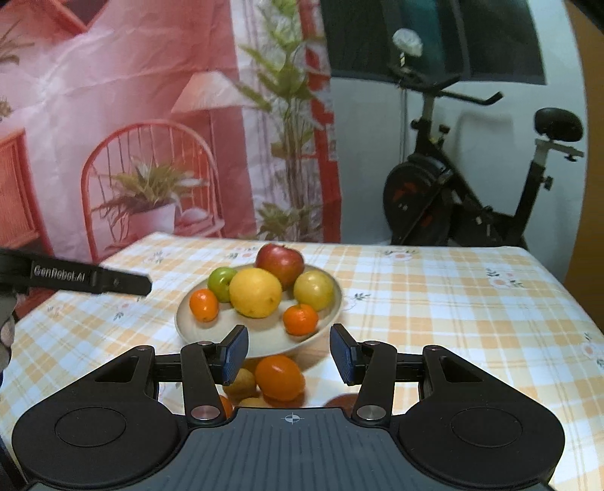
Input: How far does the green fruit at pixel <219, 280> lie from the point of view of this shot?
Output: roughly 342 millimetres
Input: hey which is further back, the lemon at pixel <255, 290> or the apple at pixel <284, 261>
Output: the apple
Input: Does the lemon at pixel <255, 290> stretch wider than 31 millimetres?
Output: yes
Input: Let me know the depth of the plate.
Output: roughly 290 millimetres
